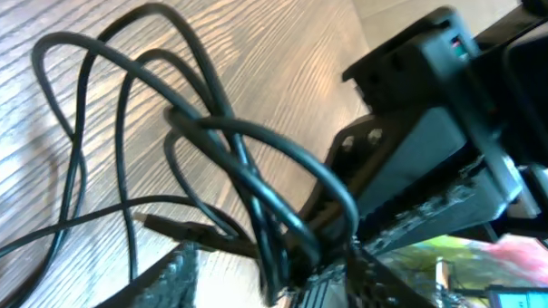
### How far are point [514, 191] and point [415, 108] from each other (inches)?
Close to 1.8 inches.

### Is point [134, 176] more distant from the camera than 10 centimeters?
yes

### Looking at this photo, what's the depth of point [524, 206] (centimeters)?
It's 11.8 centimeters away.

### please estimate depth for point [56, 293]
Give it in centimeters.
Somewhere near 20.7 centimeters.

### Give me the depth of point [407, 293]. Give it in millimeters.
64 millimeters from the camera.

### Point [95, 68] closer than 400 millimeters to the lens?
yes

